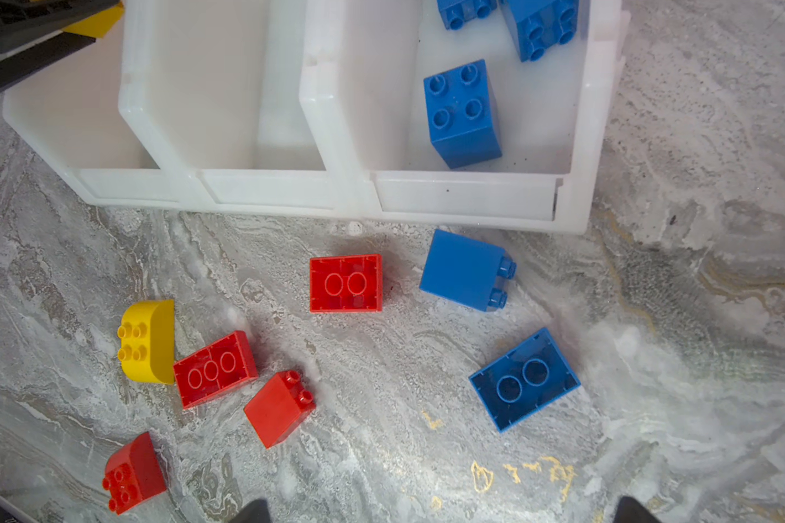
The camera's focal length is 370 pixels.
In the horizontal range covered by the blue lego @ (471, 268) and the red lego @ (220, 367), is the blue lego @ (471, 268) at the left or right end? Right.
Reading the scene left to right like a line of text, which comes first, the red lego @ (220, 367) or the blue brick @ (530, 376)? The red lego.
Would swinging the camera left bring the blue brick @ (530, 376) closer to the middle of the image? No.
